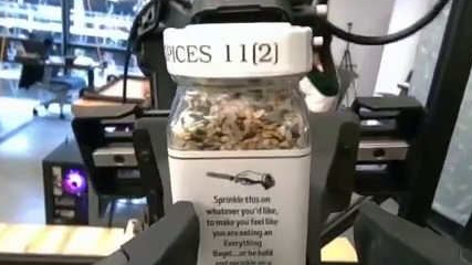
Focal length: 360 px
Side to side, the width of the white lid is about 1.4 centimeters.
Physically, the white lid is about 4.3 centimeters in length.
